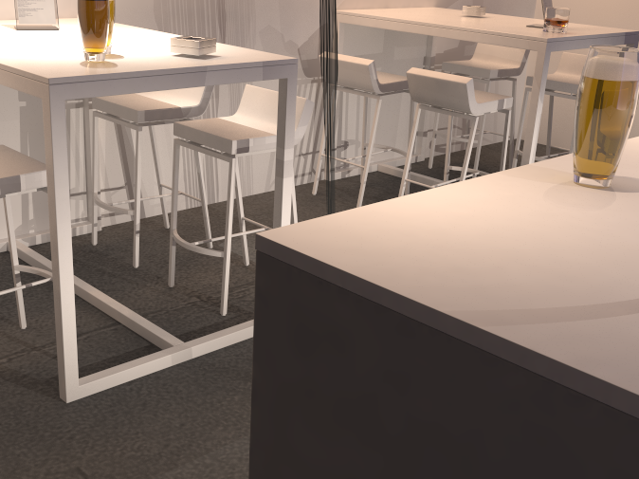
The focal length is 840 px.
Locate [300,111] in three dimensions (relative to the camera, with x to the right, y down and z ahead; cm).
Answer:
(-8, -54, 353)

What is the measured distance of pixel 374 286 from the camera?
3.54 ft

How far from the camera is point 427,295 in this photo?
105cm

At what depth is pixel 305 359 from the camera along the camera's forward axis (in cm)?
121

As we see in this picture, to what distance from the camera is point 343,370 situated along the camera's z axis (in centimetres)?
115

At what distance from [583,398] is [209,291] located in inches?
117

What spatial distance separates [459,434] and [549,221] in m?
0.48

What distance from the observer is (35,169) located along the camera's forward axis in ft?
9.06

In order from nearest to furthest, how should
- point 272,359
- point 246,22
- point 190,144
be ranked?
point 272,359, point 190,144, point 246,22

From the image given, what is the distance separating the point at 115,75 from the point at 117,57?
34 centimetres

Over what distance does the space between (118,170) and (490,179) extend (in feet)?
10.5

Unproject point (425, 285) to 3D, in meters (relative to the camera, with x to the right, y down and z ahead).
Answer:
(0.14, 0.06, 1.08)

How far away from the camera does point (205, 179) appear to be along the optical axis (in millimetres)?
4891

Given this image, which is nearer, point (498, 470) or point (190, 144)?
point (498, 470)

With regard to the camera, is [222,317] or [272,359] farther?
[222,317]

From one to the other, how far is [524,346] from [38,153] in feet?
11.8

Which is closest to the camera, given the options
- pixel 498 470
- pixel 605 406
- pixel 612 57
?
pixel 605 406

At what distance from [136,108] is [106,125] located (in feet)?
2.02

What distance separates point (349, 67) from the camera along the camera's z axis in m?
4.84

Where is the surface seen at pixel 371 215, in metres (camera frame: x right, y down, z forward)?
(0.08, -0.04, 1.34)

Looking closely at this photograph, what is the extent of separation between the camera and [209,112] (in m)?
4.78

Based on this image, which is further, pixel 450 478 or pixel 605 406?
pixel 450 478

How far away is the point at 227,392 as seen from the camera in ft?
9.64
